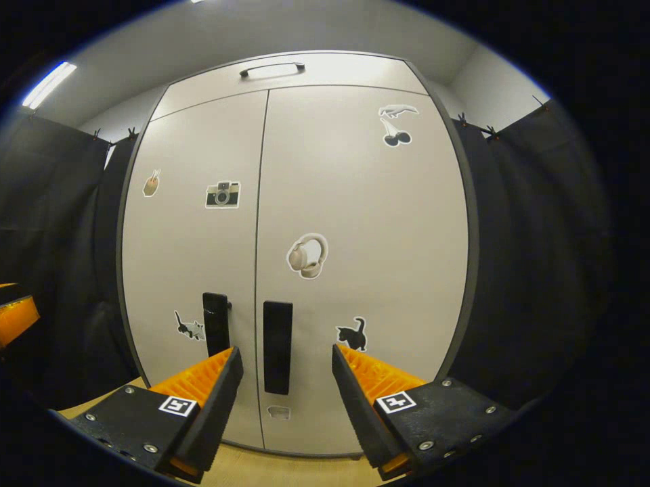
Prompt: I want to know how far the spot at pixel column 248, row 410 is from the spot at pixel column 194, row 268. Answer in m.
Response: 0.278

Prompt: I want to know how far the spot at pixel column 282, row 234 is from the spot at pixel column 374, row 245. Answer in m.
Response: 0.104

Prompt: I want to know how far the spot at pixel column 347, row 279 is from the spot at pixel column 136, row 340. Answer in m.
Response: 0.381

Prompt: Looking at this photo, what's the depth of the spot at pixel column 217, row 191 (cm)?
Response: 23.9

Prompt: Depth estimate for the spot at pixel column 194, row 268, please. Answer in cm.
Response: 23.3

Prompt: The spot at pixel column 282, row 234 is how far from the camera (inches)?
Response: 9.3

